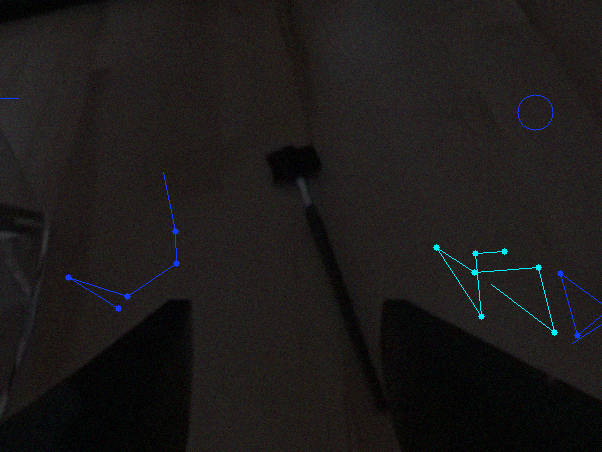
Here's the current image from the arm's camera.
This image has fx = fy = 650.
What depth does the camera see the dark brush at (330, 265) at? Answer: Around 10.7 in.
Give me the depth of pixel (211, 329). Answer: Around 10.3 in.
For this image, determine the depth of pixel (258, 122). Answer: Around 14.1 in.
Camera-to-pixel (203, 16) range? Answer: Around 18.2 in.
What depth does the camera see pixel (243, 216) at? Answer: Around 12.0 in.
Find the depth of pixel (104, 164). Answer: Around 13.9 in.
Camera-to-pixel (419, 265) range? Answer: Around 10.6 in.
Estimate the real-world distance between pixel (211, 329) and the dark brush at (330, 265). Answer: Around 2.2 in.
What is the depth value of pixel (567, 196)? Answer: Around 11.2 in.
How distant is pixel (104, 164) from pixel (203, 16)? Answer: Around 6.5 in.
